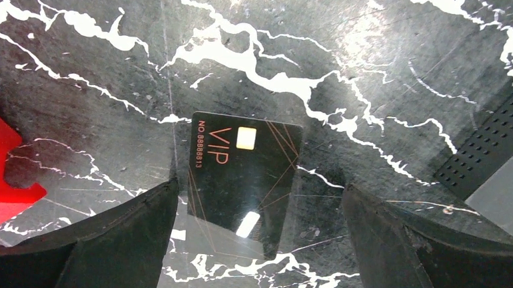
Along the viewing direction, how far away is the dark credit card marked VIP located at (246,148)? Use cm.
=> 14.3 centimetres
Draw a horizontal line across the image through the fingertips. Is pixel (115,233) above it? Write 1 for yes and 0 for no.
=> 0
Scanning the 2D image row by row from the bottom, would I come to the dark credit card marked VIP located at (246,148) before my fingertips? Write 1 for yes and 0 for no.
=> 0
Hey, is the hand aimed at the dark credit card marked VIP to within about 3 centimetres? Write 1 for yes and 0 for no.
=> 1
